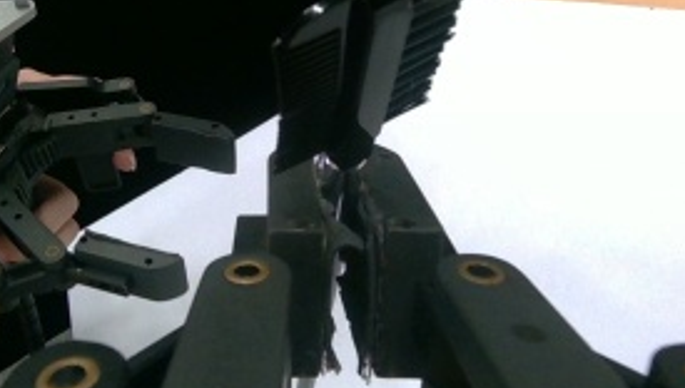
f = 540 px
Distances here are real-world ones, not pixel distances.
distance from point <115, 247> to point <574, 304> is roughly 20.2 centimetres
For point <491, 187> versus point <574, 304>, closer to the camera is point <574, 304>.
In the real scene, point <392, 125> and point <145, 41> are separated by 80.3 centimetres, point to point.
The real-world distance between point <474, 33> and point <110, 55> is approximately 79.6 centimetres.
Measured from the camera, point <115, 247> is 18.9 centimetres away.
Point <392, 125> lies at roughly 43.7 centimetres from the camera.
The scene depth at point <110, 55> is 103.3 centimetres.
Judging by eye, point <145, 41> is 105.6 centimetres from the camera.
